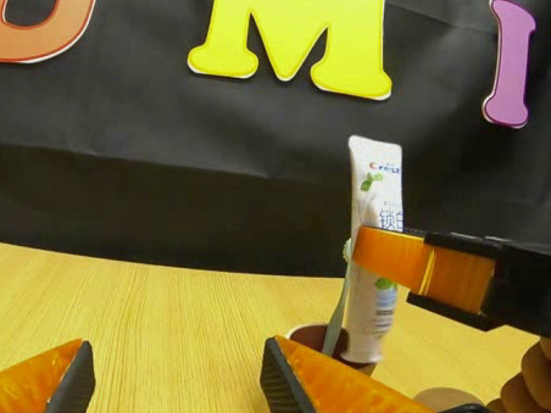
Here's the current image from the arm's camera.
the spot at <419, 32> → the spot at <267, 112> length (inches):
13.8
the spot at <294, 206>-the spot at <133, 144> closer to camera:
spot at <133, 144>
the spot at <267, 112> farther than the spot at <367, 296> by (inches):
13.3
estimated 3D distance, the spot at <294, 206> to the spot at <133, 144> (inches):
10.7
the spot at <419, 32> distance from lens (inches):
24.4
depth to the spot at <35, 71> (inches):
18.6
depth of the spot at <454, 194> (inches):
28.1
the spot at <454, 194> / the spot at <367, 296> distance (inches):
22.1
